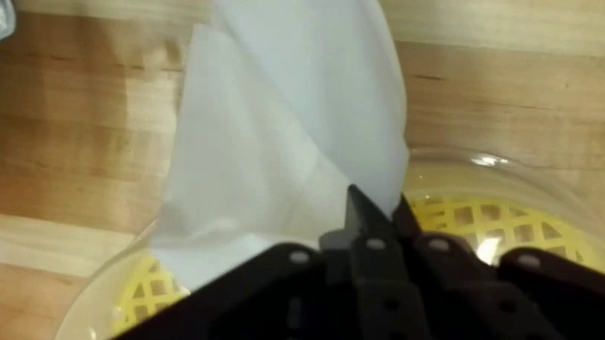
Is the white napkin at pixel (295, 77) out past 200 mm from the camera?
1. No 2. Yes
Answer: 1
Going by depth from the camera, is the yellow container at pixel (490, 220) the nearer one relative to the surface at (55, 313)?
1. Yes 2. No
Answer: 1
Straight-line distance, the white napkin at pixel (295, 77) to the surface at (500, 87)?
1. 318 mm 2. 187 mm 3. 65 mm 4. 110 mm
Answer: 4
